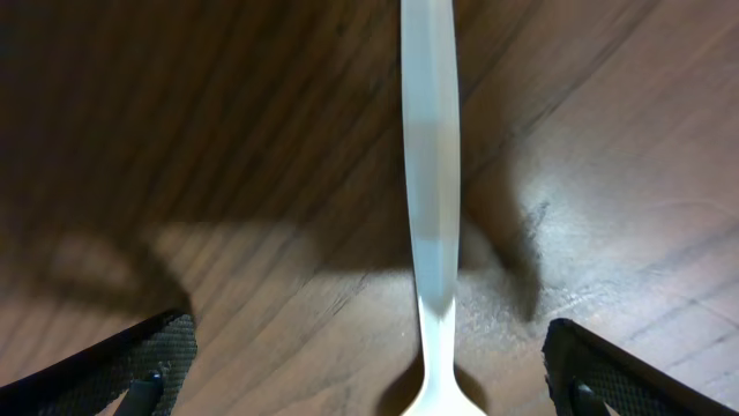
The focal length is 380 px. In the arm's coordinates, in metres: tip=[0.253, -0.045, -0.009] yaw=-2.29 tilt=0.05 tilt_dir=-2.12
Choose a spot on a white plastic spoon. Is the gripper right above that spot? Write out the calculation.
White plastic spoon: at (424, 139)
Spot straight below the gripper: (364, 324)
Offset right in the picture ≈ 0.013 m
Offset up in the picture ≈ 0.052 m
Picture right, in the arm's axes = (cos(yaw), sin(yaw)) = (cos(-2.29), sin(-2.29)) = (-0.659, -0.752)
Picture up, in the arm's axes = (-sin(yaw), cos(yaw)) = (0.752, -0.659)
Move = offset right · picture right + offset up · picture up = 0.013 · (-0.659, -0.752) + 0.052 · (0.752, -0.659) = (0.031, -0.044) m
Goal = tip + move = (0.253, -0.045) + (0.031, -0.044) = (0.284, -0.089) m
Distance to move = √(0.031² + (-0.044)²) = 0.054 m
Lined up (within 0.02 m)? 0.054 ≥ 0.02, so no
